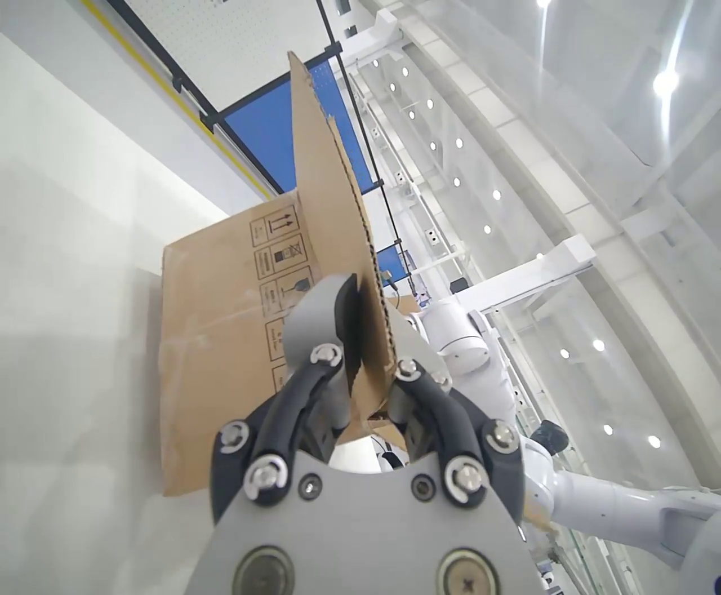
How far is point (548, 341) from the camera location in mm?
7007

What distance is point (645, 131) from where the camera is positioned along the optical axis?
4.102 m

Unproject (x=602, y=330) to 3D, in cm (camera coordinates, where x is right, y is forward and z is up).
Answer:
(540.8, 599.3, -77.4)

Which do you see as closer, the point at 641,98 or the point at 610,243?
the point at 641,98

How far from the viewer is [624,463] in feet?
19.020

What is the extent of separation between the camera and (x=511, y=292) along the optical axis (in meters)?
5.999

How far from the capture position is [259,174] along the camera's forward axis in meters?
2.594

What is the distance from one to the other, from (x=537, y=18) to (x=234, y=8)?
6.444 m

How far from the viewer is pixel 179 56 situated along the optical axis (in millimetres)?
1621

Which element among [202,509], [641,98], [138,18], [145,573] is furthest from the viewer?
[641,98]

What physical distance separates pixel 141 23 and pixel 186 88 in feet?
1.370

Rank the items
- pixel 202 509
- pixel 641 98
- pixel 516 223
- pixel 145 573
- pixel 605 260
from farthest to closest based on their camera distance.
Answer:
pixel 516 223 → pixel 605 260 → pixel 641 98 → pixel 202 509 → pixel 145 573

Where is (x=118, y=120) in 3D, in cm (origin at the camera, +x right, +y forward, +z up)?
(-116.1, 115.0, 81.6)

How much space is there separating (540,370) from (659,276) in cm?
326.7

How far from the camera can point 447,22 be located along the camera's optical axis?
6615 millimetres

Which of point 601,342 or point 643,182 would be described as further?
point 601,342

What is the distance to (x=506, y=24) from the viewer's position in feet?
17.560

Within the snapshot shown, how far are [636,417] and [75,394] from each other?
27.439 feet

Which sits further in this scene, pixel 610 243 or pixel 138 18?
pixel 610 243

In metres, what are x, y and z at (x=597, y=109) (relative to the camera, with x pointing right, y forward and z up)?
(4.293, 4.644, 3.539)

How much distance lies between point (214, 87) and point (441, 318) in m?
2.434

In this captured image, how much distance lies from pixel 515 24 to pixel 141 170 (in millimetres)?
8175

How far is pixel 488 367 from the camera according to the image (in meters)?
0.383
